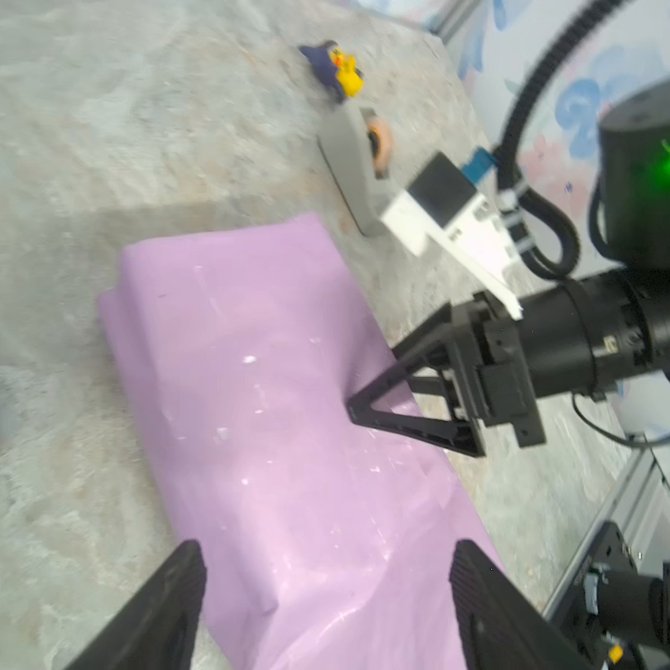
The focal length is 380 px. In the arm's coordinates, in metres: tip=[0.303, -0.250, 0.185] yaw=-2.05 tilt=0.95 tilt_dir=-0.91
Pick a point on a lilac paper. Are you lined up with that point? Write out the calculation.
Lilac paper: at (327, 510)
Where the gripper would land if it went straight down: (214, 532)
Offset right in the image ≈ 0.060 m
Offset up in the image ≈ 0.008 m
Image right, in the arm's axes = (cos(yaw), sin(yaw)) = (cos(-2.05), sin(-2.05)) = (-0.461, -0.887)
Image up, in the arm's axes = (-sin(yaw), cos(yaw)) = (0.887, -0.461)
Move = offset right × image right + offset up × image up = 0.060 × (-0.461, -0.887) + 0.008 × (0.887, -0.461) = (-0.021, -0.057) m
New position = tip + move = (0.303, -0.250) + (-0.021, -0.057) = (0.282, -0.307) m
Length of the move = √((-0.021)² + (-0.057)²) = 0.061 m
Lined up (within 0.02 m)? 0.061 ≥ 0.02, so no
